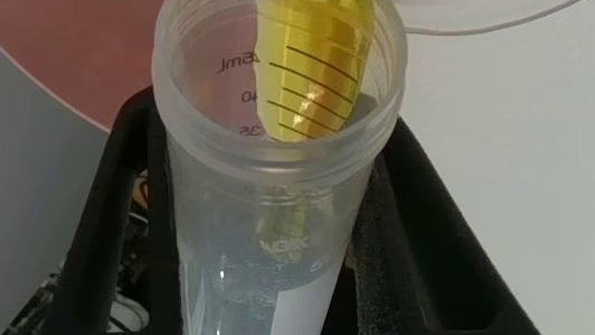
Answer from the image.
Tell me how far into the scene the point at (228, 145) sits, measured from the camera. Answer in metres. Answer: Roughly 0.096 m from the viewpoint.
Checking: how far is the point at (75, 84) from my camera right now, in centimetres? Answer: The depth is 26.6 cm.
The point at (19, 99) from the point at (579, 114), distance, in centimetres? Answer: I get 38.5 cm.
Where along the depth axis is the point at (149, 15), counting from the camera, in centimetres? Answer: Close to 27.3 cm.
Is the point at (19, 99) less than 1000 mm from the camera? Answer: Yes
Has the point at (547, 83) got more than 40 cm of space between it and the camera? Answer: No
